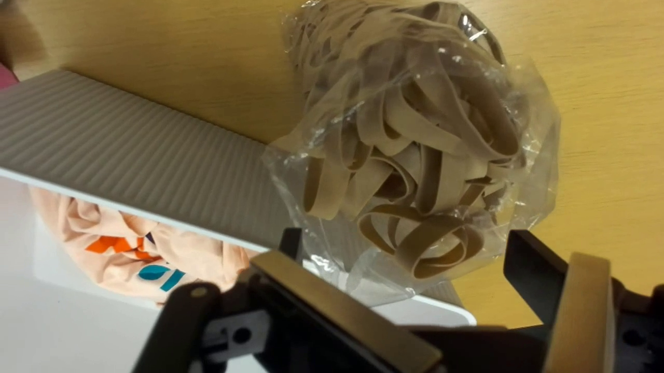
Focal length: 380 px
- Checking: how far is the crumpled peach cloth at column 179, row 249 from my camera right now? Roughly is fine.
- 360 mm
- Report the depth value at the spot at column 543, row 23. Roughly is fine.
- 328 mm
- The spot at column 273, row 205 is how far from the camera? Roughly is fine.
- 283 mm
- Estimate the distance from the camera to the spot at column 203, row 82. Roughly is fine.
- 338 mm
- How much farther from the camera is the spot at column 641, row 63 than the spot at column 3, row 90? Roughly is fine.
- 97 mm
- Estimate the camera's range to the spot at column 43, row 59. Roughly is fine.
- 320 mm
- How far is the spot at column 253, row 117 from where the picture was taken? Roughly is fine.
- 357 mm
